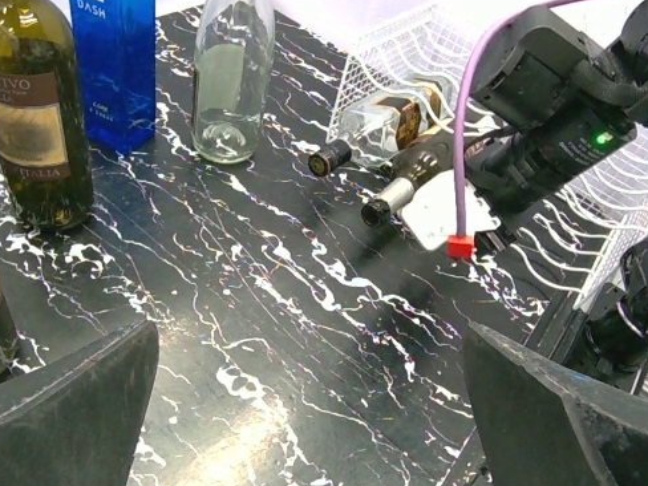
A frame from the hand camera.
Q1. Find the depth of pixel (x=489, y=256). (in millimetres) Answer in a sentence.
A1. Relative to the camera, pixel (x=489, y=256) sits at a depth of 626 millimetres.

Q2. Find the depth of pixel (x=559, y=380). (in millimetres) Answer in a sentence.
A2. Relative to the camera, pixel (x=559, y=380) sits at a depth of 97 millimetres.

Q3. Find the depth of pixel (x=275, y=416). (in millimetres) Answer in a sentence.
A3. Relative to the camera, pixel (x=275, y=416) sits at a depth of 426 millimetres.

Q4. Find the depth of pixel (x=357, y=438). (in millimetres) Answer in a sentence.
A4. Relative to the camera, pixel (x=357, y=438) sits at a depth of 430 millimetres.

Q5. Find the depth of pixel (x=502, y=177). (in millimetres) Answer in a sentence.
A5. Relative to the camera, pixel (x=502, y=177) sits at a depth of 426 millimetres.

Q6. Find the depth of pixel (x=244, y=101). (in millimetres) Answer in a sentence.
A6. Relative to the camera, pixel (x=244, y=101) sits at a depth of 566 millimetres.

Q7. From this vantage point, how far off is pixel (x=533, y=7) (millimetres)? Answer in a sentence.
A7. From the look of it, pixel (x=533, y=7) is 350 millimetres from the camera.

Q8. Not the pixel distance, the real one: how far is pixel (x=244, y=101) from pixel (x=357, y=438) (millimetres)? Answer in a sentence.
A8. Pixel (x=357, y=438) lies at a distance from pixel (x=244, y=101) of about 362 millimetres.

